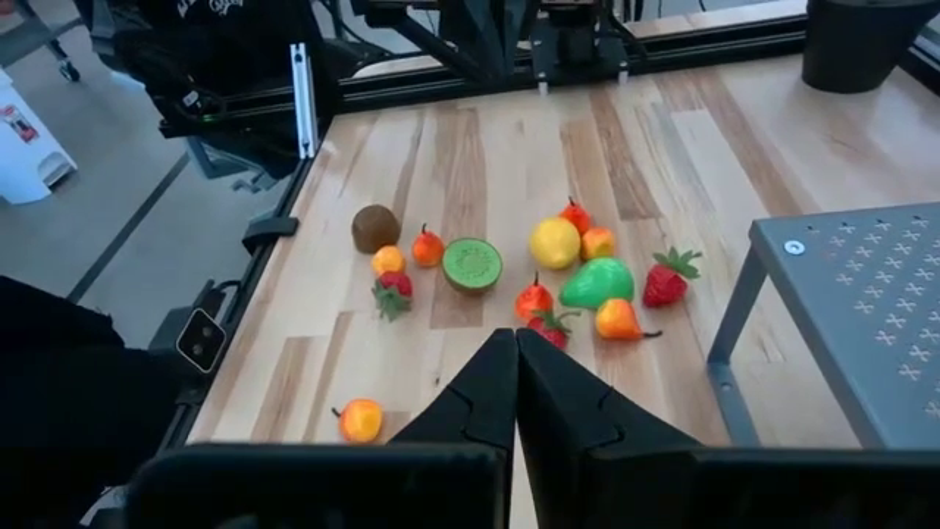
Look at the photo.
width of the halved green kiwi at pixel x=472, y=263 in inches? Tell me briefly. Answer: About 2.0 inches.
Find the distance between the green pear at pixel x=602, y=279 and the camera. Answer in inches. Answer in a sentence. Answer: The depth is 15.2 inches.
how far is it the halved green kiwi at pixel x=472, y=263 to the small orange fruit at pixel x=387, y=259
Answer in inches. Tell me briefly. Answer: Straight line: 3.3 inches.
